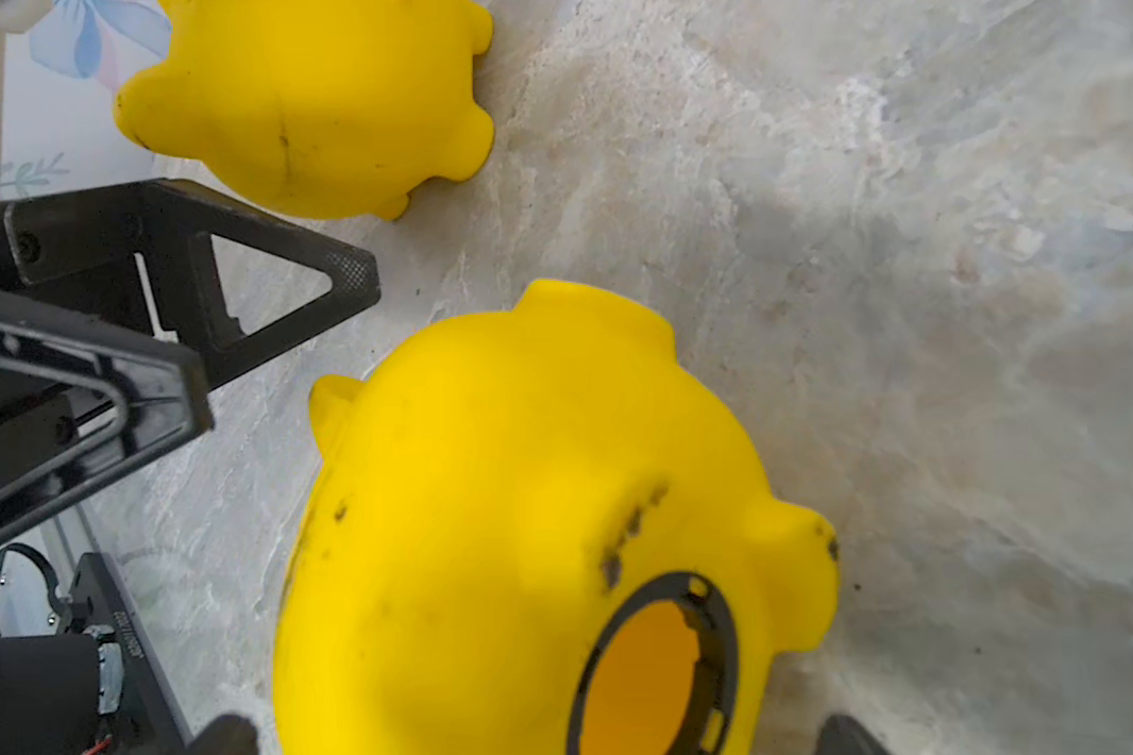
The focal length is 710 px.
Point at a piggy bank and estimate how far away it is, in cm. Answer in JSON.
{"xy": [313, 80], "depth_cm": 23.6}
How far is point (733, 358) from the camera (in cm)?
19.2
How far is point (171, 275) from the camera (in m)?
0.229
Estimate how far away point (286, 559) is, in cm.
32.2
